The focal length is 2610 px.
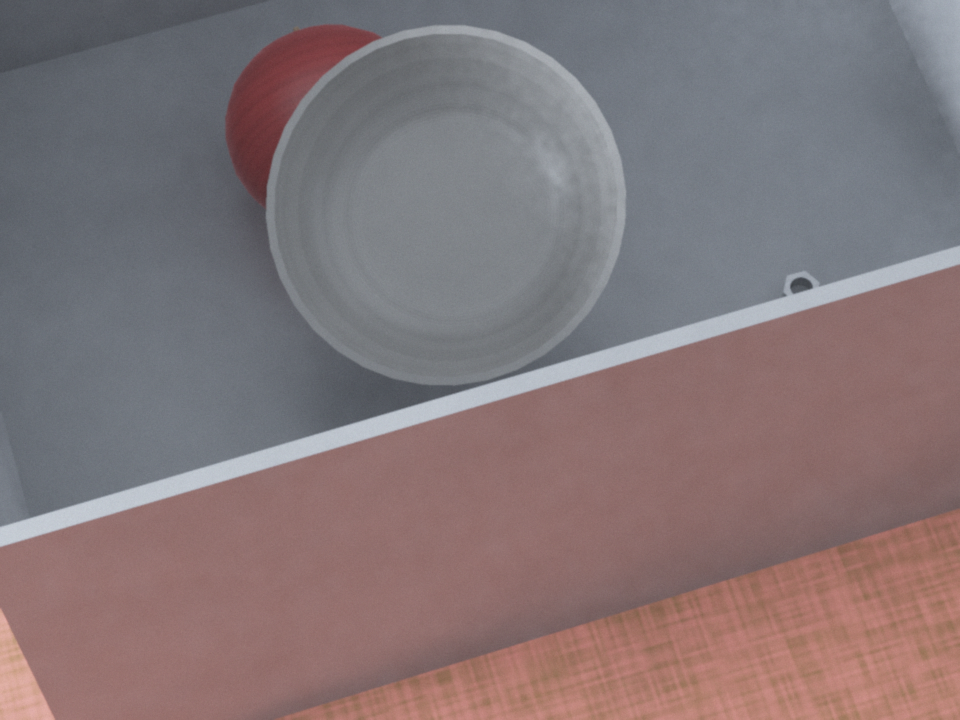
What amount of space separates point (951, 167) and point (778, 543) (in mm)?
186

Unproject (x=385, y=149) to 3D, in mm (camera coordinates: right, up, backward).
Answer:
(-35, 78, -964)

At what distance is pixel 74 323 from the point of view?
3.305 ft

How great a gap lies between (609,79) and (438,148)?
4.69 inches

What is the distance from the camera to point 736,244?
3.352ft

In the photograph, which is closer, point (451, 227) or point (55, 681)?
point (55, 681)

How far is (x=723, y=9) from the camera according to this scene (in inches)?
42.06

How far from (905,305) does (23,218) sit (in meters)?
0.39

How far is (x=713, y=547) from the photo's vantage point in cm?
92.8

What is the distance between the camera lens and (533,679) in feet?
3.11

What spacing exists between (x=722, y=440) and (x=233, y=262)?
258mm

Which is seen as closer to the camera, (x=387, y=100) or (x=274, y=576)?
(x=274, y=576)

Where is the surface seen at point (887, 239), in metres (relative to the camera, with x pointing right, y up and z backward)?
(0.159, 0.047, -1.022)

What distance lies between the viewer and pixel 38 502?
975mm

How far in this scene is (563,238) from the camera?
3.119 feet

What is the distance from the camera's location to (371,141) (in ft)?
3.16

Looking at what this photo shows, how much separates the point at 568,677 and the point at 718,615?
6.0 cm

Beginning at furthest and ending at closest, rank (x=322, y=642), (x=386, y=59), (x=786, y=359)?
(x=386, y=59)
(x=322, y=642)
(x=786, y=359)

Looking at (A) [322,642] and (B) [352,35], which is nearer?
(A) [322,642]

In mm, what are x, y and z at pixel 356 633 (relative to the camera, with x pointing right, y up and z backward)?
(-42, -93, -890)

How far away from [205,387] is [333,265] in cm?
7.9

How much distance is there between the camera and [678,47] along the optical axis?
3.480ft

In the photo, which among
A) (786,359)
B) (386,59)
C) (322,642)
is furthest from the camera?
(386,59)
